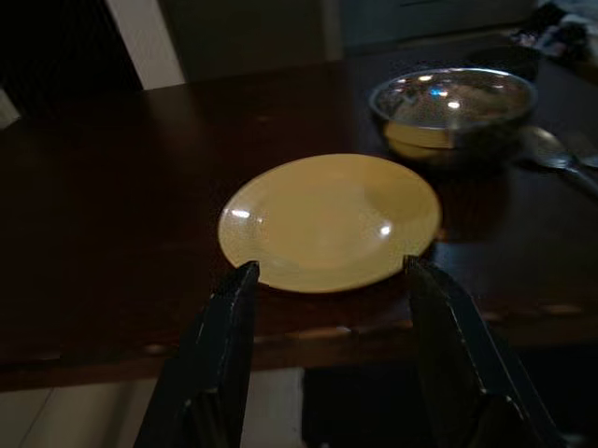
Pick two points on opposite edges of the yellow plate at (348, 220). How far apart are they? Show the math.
True span ≈ 20.9 cm
Opposite edges: (218, 237), (439, 209)
Span in pixels = √((439 − 218)² + (237 − 209)²) = 223 px
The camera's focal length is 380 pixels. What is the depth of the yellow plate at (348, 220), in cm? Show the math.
Depth = focal length × true span ÷ span in pixels = 380 × 20.9 ÷ 223 = 35.6 cm
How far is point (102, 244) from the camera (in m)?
0.402
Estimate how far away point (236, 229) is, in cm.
37.1
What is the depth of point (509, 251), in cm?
31.4
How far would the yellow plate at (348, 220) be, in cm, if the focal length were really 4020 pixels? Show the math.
Depth = focal length × true span ÷ span in pixels = 4020 × 20.9 ÷ 223 = 376.8 cm
